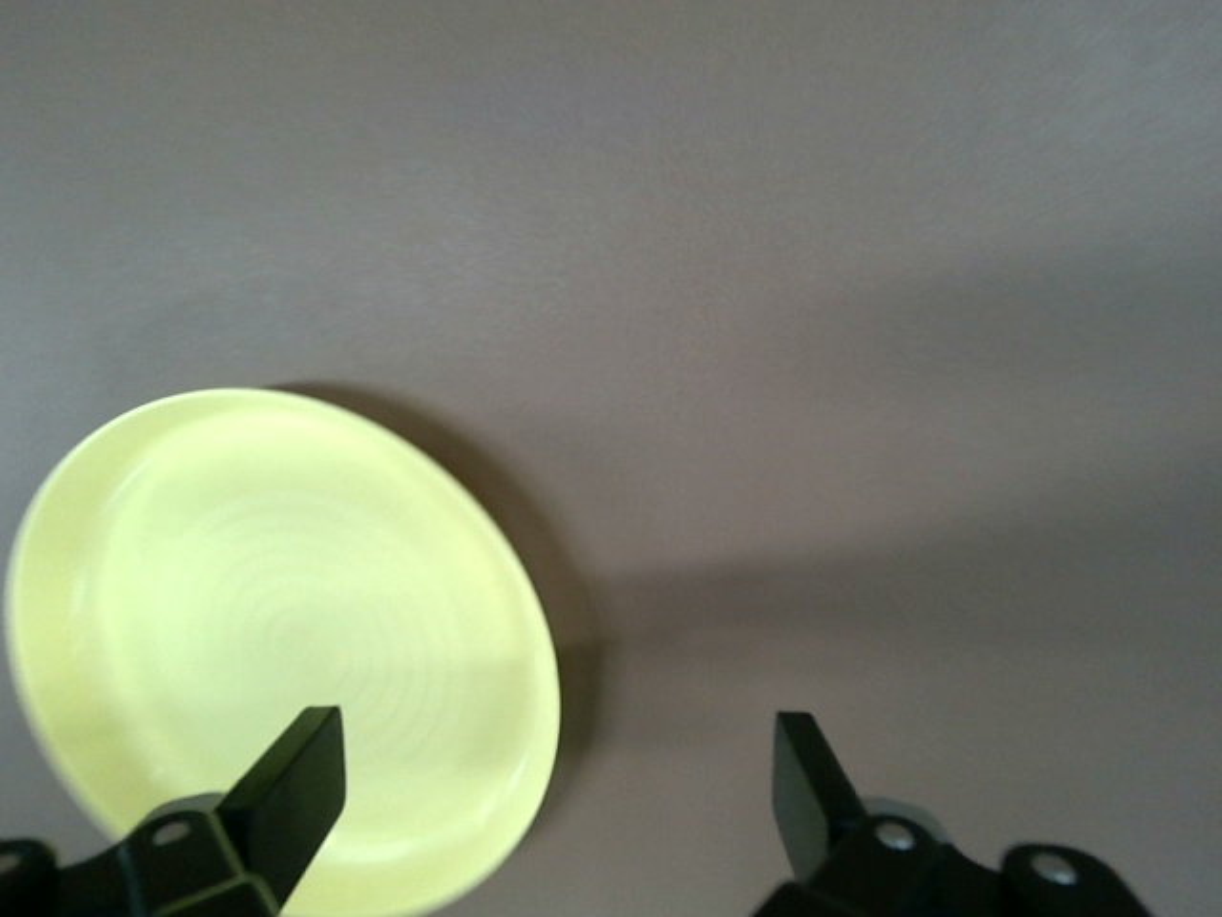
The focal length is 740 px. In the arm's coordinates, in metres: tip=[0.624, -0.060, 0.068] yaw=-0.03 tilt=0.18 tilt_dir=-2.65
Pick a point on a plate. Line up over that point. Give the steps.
Plate: at (289, 640)
Going straight down, the gripper lands at: (613, 608)
Error right in the picture ≈ -0.109 m
Error up in the picture ≈ -0.015 m
Picture right, in the arm's axes = (cos(yaw), sin(yaw)) = (cos(-0.03), sin(-0.03)) = (1.000, -0.030)
Picture up, in the arm's axes = (-sin(yaw), cos(yaw)) = (0.030, 1.000)
Move = error right × picture right + error up × picture up = -0.109 × (1.000, -0.030) + (-0.015) × (0.030, 1.000) = (-0.109, -0.012) m
New position = tip + move = (0.624, -0.060) + (-0.109, -0.012) = (0.515, -0.072) m
Length of the move = √((-0.109)² + (-0.012)²) = 0.110 m
Lined up already (within 0.02 m)? 0.110 ≥ 0.02, so no
